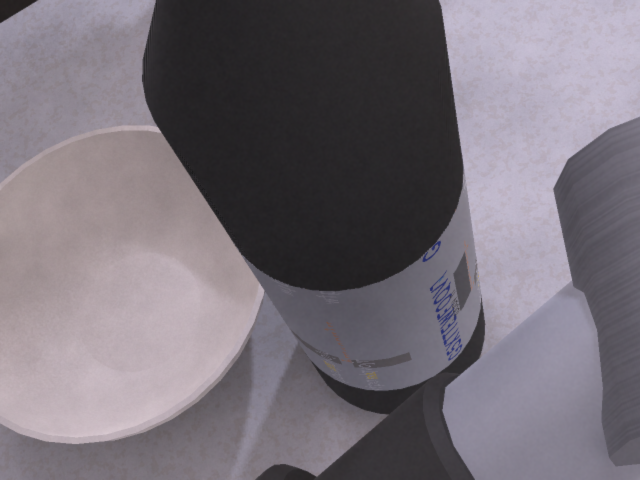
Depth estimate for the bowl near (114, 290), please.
51.8 centimetres

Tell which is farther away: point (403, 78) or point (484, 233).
Point (484, 233)

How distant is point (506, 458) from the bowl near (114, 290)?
32.1 centimetres

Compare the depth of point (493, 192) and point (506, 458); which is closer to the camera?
Point (506, 458)

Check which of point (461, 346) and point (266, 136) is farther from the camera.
Point (461, 346)

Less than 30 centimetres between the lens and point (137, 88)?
No

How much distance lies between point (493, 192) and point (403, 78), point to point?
25.9 centimetres

